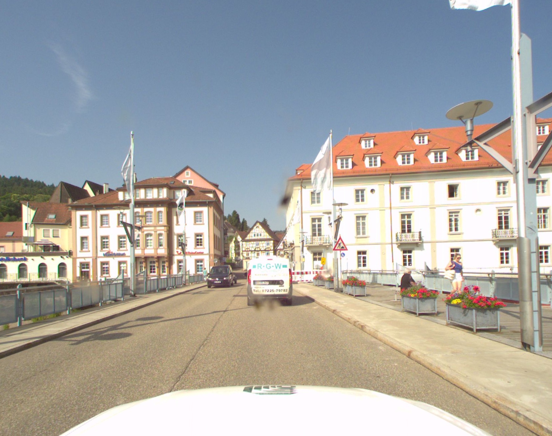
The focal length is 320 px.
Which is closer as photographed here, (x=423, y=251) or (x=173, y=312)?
(x=173, y=312)

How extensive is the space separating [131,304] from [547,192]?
37893 millimetres

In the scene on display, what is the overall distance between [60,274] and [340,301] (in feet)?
145

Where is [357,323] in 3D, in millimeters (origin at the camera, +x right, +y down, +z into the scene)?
(2000, 2560, 7748)

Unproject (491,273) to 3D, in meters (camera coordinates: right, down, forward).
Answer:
(20.66, 5.38, 31.24)

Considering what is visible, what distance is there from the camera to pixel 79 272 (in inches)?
1668

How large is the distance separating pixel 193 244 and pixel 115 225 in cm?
1111

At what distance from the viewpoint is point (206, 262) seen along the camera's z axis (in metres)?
42.6

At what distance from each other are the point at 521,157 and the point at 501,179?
3264 centimetres

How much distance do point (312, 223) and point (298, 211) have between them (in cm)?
468

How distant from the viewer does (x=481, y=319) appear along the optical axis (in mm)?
6312

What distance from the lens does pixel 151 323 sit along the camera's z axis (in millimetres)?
8469

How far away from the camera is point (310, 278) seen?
27617 mm

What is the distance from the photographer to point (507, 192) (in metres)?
32.6

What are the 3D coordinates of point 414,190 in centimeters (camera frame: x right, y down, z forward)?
(1379, -253, 3344)

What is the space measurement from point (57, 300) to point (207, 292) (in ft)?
34.2

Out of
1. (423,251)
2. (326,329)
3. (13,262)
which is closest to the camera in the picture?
(326,329)

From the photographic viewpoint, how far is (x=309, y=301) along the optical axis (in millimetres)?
13299

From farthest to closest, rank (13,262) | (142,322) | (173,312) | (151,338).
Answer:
1. (13,262)
2. (173,312)
3. (142,322)
4. (151,338)

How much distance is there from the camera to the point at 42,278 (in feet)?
137

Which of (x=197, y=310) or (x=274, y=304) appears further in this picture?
(x=274, y=304)

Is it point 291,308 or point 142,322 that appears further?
point 291,308

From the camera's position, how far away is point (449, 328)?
647 centimetres
